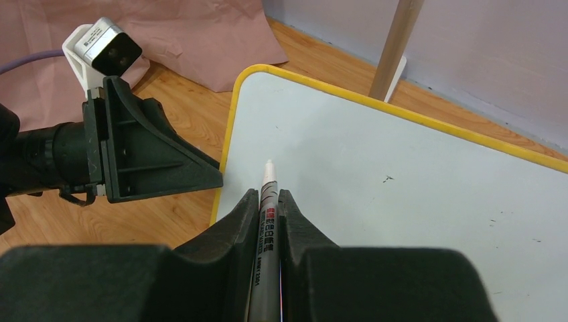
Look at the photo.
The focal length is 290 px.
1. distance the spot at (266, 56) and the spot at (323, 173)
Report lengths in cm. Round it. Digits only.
42
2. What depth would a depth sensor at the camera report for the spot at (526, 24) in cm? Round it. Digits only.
40
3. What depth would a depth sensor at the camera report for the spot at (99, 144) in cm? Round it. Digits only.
22
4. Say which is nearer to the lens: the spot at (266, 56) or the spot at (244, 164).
spot at (244, 164)
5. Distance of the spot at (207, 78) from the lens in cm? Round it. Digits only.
54
